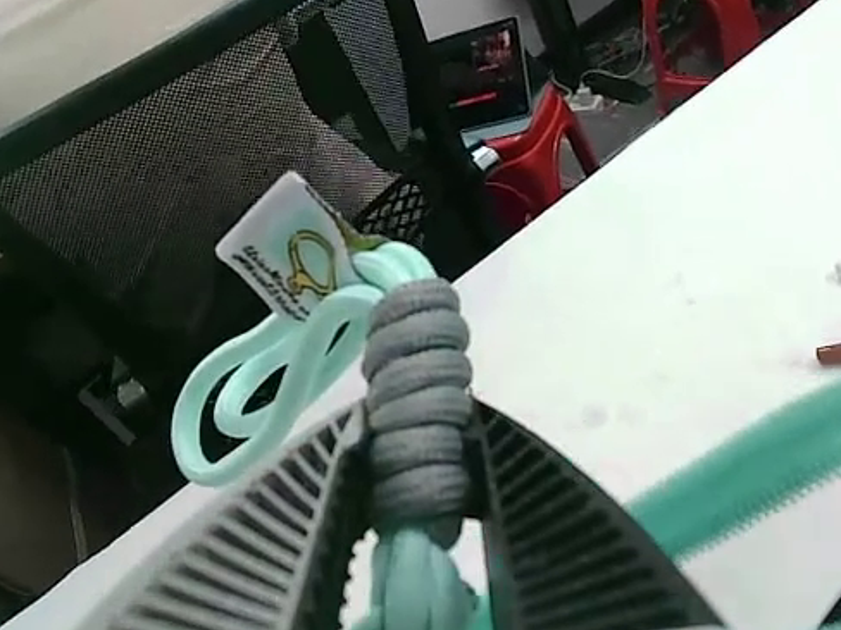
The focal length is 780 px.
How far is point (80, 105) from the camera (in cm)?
68.0
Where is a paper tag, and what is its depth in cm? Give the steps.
Pixel: (290, 247)
Edge pixels: (250, 209), (336, 286)
Span in the image = √((336 - 250)² + (286 - 209)²) = 115 px
Actual span ≈ 2.3 cm
Depth = focal length × actual span / span in the image = 780 × 2.3 / 115 = 15.6 cm
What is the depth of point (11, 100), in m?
0.786
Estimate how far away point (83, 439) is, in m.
1.741
